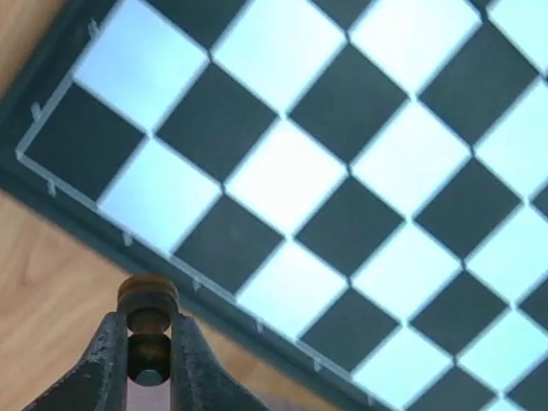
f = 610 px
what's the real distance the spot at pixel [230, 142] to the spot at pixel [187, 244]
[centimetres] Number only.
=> 4.4
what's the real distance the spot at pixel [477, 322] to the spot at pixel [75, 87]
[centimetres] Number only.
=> 20.4
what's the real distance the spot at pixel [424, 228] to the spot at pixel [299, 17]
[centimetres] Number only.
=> 10.2
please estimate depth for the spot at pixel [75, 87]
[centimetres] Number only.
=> 21.4
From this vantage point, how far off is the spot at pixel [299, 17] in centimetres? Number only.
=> 22.7
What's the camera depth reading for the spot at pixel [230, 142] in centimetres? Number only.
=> 23.6
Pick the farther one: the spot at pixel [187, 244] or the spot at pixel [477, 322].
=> spot at pixel [477, 322]
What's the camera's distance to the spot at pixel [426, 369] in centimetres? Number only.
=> 29.8
